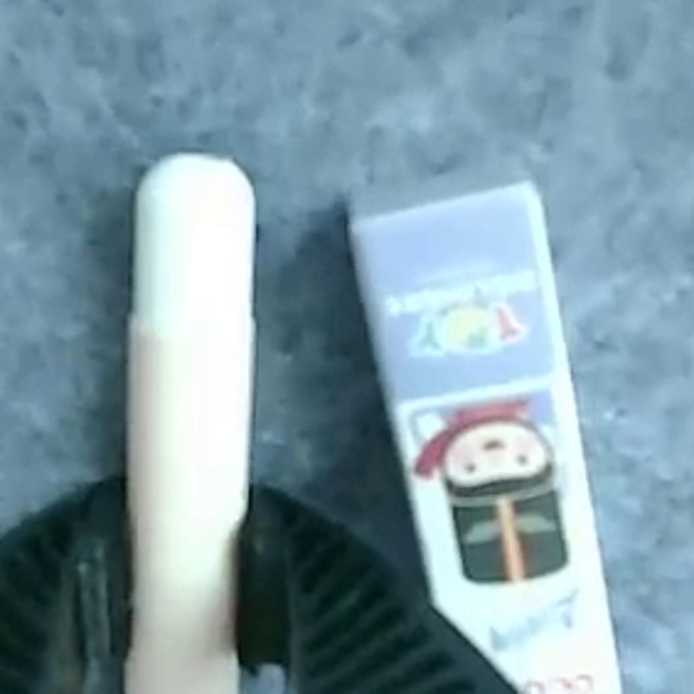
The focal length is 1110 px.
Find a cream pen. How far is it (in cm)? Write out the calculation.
Location: (193, 328)
Edges: (131, 523), (239, 525)
Size in pixels = √((239 - 131)² + (525 - 523)²) = 108 px
Real size ≈ 1.1 cm
Distance from the camera = focal length × real size / size in pixels = 1110 × 1.1 / 108 = 11.3 cm
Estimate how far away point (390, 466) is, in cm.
11.7
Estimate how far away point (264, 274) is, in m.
0.112
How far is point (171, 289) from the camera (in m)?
0.106
